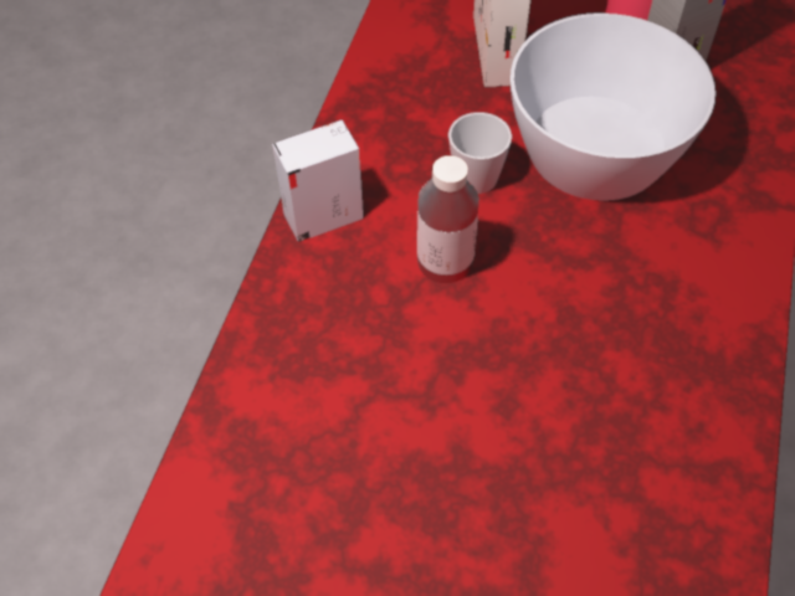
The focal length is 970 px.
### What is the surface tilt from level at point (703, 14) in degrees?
90

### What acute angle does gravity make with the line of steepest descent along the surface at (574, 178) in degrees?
18

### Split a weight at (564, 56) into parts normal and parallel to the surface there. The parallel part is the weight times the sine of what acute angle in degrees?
74

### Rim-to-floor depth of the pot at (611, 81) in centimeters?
9.1

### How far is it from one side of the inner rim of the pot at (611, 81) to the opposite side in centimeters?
19.5

